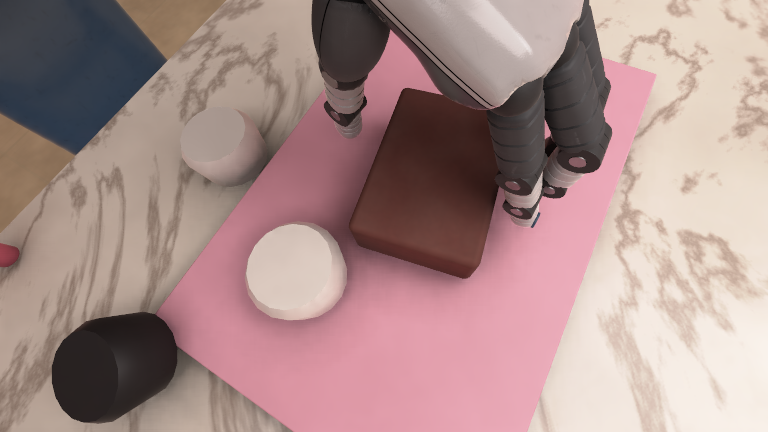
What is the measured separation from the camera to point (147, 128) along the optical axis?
15.12 inches

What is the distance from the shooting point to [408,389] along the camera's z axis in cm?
24.7

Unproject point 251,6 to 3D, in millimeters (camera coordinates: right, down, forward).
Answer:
(-179, -283, 447)

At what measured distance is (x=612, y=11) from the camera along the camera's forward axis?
1.286 feet

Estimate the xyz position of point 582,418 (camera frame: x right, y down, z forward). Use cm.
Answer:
(14.9, 15.2, 24.8)

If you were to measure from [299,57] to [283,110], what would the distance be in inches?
3.14

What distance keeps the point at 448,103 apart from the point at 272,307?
21.1 centimetres

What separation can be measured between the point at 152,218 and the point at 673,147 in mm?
524

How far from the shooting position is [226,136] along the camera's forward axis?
31.4cm

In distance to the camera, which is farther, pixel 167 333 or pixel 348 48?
pixel 167 333

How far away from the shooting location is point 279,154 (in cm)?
33.2

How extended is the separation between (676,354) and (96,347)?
0.432 metres

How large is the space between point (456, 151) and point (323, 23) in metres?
0.145

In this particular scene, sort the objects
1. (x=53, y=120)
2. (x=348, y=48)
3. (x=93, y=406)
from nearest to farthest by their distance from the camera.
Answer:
1. (x=348, y=48)
2. (x=93, y=406)
3. (x=53, y=120)

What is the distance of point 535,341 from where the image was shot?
0.825ft

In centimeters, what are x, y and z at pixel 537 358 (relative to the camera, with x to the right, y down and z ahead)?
(11.5, 10.6, 24.7)

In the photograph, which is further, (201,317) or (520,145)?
(201,317)

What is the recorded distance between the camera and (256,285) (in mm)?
239

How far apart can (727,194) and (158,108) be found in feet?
1.961

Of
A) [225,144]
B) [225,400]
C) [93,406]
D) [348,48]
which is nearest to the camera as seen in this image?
[348,48]

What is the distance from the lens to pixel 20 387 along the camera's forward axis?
0.949 ft

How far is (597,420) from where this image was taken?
0.247m
